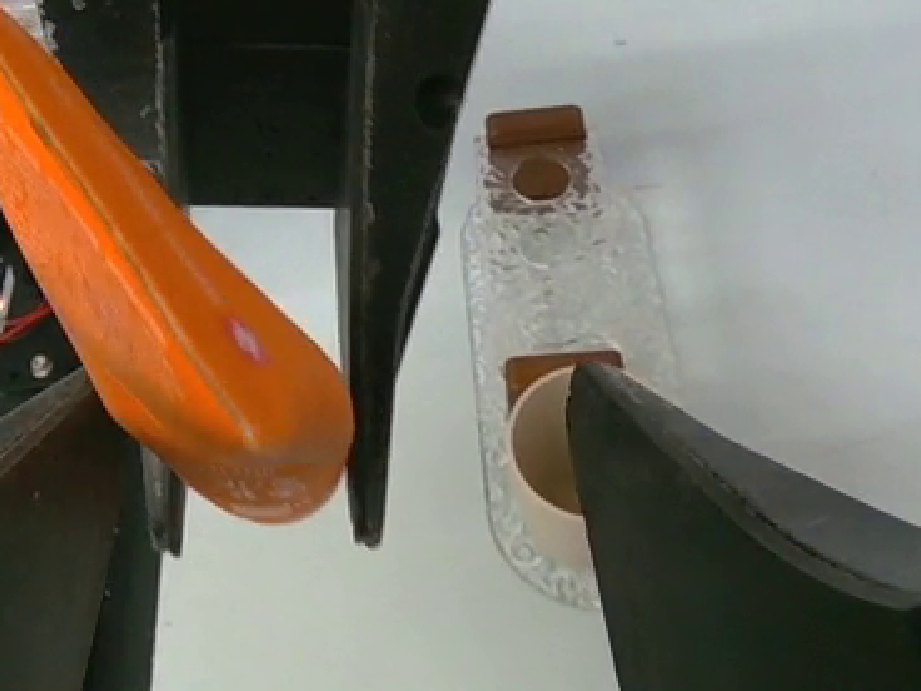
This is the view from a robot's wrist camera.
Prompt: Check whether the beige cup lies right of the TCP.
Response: Yes

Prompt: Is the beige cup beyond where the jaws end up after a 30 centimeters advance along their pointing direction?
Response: No

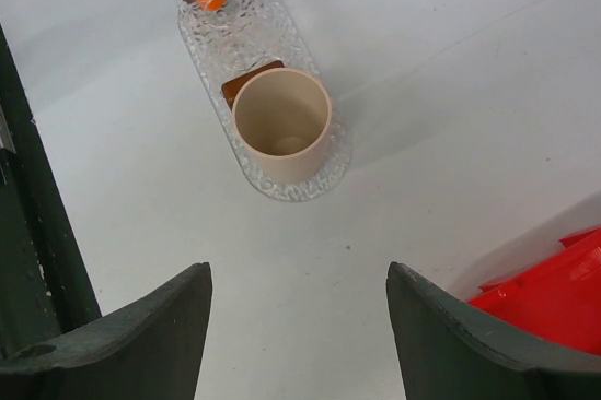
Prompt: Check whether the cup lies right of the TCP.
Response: No

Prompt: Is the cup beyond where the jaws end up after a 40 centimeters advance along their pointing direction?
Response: No

